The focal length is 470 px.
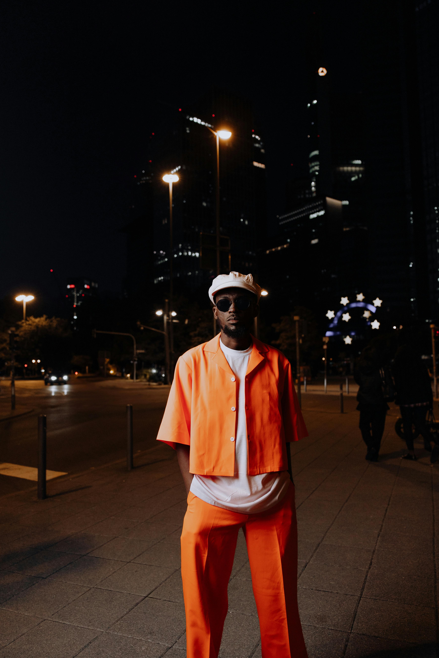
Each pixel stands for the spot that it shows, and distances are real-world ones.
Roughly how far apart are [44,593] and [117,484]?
10.4 ft

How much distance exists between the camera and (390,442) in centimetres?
935

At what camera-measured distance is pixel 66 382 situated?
1971 inches

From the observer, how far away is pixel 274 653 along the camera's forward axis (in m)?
1.96

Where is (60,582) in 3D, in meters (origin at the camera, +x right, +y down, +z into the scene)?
(-1.17, 1.86, 3.41)

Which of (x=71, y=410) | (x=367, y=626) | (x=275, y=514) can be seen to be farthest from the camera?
(x=71, y=410)

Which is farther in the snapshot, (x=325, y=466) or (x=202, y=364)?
(x=325, y=466)

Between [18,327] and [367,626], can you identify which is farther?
[18,327]

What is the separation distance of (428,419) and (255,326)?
38.8 ft

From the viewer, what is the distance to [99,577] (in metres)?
3.48

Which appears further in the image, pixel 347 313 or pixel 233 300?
pixel 347 313

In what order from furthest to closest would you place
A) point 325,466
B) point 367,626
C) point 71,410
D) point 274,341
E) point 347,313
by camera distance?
point 274,341, point 347,313, point 71,410, point 325,466, point 367,626

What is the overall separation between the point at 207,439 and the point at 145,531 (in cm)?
292

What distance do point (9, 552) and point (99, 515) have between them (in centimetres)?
114

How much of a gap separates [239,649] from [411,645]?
0.94m

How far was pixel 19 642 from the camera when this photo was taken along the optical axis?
2.67m

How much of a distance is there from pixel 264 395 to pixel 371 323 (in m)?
38.6

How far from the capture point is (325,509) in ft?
16.6

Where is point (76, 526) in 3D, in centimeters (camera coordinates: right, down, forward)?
(-143, 198, 465)

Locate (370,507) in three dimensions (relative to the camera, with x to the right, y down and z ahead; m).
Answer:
(1.63, 1.94, 5.05)

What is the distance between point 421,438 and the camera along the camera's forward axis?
9755mm

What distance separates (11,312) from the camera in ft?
227

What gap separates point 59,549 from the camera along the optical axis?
405 cm
